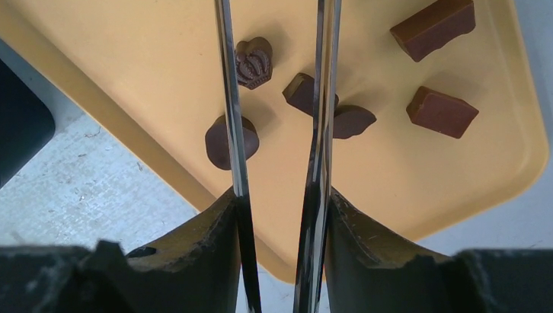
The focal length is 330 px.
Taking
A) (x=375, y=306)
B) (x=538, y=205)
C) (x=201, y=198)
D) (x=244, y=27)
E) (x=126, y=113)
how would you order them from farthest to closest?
(x=538, y=205) → (x=201, y=198) → (x=126, y=113) → (x=244, y=27) → (x=375, y=306)

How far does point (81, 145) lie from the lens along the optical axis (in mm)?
216

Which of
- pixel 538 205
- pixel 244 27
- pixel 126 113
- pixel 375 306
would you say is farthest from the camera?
pixel 538 205

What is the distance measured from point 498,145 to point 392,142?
0.075m

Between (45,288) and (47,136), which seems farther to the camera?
(47,136)

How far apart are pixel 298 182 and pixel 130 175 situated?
11.8 cm

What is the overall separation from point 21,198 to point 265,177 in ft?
0.584

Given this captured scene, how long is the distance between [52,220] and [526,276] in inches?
11.72

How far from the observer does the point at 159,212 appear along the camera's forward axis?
0.251 m

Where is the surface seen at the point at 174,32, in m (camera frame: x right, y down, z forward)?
(-0.054, -0.066, 0.174)

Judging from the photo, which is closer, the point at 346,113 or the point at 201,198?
the point at 346,113

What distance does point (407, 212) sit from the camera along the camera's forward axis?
10.08 inches

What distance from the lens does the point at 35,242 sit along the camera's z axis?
0.265 m

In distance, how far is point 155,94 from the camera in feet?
0.637

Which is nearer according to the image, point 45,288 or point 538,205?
point 45,288

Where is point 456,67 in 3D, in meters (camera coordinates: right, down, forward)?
(0.106, -0.053, 0.189)

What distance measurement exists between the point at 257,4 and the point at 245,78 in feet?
0.125

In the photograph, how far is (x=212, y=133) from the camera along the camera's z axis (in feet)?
0.624

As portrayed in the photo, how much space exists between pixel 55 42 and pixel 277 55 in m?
0.120

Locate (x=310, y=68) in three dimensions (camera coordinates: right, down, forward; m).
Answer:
(0.020, -0.051, 0.188)

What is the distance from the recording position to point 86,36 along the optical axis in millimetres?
174

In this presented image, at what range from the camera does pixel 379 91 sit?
19.7 cm

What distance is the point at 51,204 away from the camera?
9.60 inches
